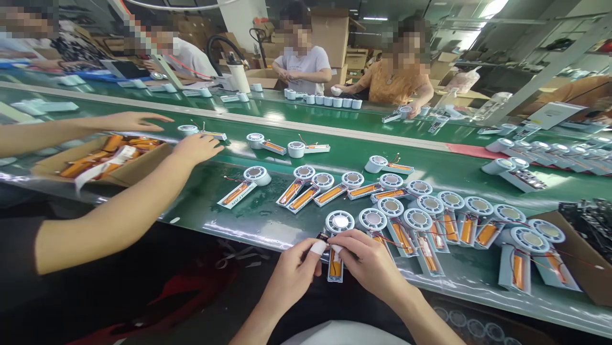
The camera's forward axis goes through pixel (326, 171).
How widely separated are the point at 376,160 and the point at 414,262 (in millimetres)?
342

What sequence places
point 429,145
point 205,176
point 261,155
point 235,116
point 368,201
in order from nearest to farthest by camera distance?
point 368,201, point 205,176, point 261,155, point 429,145, point 235,116

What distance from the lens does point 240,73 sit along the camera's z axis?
3.232ft

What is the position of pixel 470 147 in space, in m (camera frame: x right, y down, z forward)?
(0.628, -0.141, 0.661)

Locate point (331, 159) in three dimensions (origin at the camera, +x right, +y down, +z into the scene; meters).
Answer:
(0.020, -0.063, 0.569)

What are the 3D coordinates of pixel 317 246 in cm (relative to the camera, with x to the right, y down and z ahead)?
(-1.5, 16.2, 25.2)

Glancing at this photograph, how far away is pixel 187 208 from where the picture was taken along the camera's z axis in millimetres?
386

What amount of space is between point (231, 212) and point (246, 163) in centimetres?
22.0

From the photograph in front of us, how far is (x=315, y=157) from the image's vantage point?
582mm

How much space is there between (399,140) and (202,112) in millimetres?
1058

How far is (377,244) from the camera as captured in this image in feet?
0.76

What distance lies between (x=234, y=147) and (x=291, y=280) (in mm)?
1728

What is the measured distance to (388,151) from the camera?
2.028ft

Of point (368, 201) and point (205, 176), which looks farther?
point (205, 176)

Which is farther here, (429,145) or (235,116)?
(235,116)

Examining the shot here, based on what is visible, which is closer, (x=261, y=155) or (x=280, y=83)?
(x=261, y=155)

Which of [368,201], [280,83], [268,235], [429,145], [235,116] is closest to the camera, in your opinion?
[268,235]

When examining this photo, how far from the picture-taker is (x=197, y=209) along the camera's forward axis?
38.3cm

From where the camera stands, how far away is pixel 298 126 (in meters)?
0.70

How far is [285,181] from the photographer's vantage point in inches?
18.02

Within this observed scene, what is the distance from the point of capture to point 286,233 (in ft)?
1.11

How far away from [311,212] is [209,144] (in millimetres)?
424

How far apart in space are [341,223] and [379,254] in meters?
0.10
